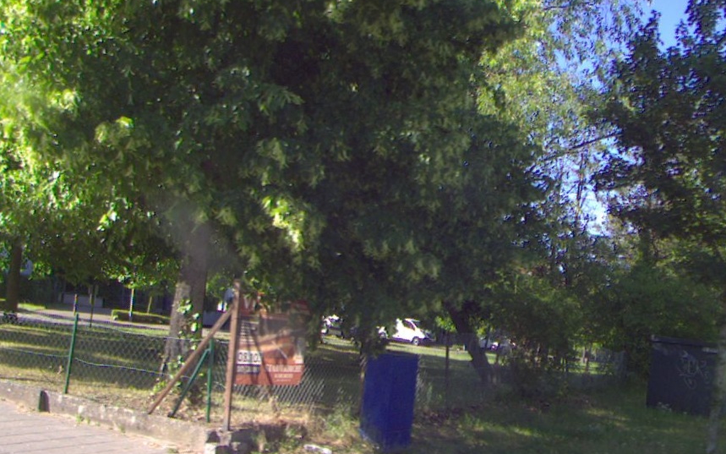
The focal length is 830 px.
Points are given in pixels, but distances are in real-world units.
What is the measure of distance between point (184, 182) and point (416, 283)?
239cm

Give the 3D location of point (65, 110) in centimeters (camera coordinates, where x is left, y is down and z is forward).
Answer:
(237, -88, 689)

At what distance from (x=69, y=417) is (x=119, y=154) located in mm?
3074

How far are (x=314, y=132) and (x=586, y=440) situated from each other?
642 cm

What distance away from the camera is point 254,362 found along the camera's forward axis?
25.5 feet

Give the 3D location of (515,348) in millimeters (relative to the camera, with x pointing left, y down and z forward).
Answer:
(-2840, 2171, 15239)

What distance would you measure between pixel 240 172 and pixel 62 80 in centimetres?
165

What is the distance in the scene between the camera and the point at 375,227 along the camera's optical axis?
802cm

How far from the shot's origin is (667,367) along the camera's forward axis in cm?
1921

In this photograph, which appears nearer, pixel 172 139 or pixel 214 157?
pixel 172 139

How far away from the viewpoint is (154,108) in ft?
25.2

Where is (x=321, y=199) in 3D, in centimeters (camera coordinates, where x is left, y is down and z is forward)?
(39, -25, 821)

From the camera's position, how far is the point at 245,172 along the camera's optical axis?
7383 millimetres

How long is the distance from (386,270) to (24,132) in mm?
3350

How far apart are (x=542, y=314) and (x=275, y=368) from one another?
315 inches

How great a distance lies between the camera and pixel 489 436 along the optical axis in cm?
1016

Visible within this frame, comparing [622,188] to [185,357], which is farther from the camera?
[622,188]

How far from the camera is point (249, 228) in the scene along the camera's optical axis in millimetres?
7336

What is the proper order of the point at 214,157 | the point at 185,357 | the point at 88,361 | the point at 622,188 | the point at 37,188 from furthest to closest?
the point at 88,361, the point at 622,188, the point at 37,188, the point at 185,357, the point at 214,157

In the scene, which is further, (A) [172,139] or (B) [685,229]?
(B) [685,229]

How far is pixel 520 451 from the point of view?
30.7 feet

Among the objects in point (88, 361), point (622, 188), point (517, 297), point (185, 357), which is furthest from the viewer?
point (517, 297)

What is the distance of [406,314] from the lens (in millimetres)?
7735
